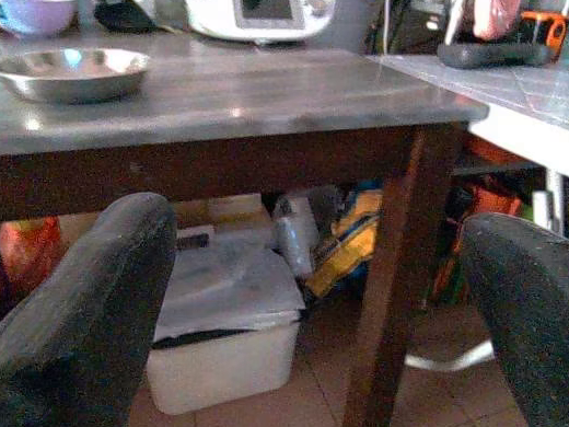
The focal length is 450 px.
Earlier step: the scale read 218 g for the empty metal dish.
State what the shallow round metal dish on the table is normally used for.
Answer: Holding or serving food
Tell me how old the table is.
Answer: Can't tell its age from the photo
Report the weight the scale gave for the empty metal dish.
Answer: 218 g
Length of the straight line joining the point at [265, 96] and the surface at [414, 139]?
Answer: roughly 18.8 cm
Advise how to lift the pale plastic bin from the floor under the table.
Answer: Support it from both sides and keep it level
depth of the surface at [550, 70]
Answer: roughly 73.5 cm
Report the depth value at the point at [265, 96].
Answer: roughly 48.5 cm
